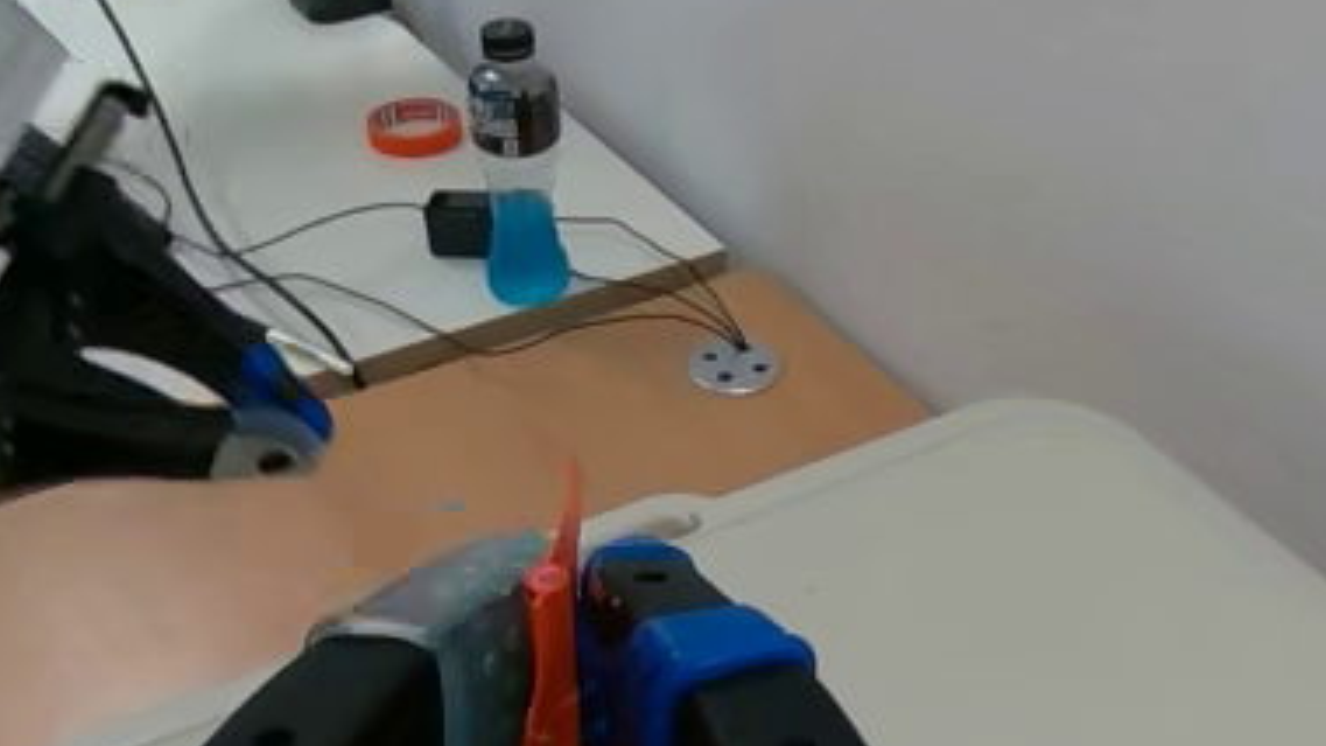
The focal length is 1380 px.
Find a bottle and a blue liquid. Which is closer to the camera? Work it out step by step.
Bottle: at (516, 92), depth ≈ 101.2 cm
Blue liquid: at (530, 271), depth ≈ 113.8 cm
Depths: 101.2 < 113.8
Closer: bottle
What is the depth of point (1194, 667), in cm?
57.6
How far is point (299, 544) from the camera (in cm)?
93.3
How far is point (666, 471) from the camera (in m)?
1.00
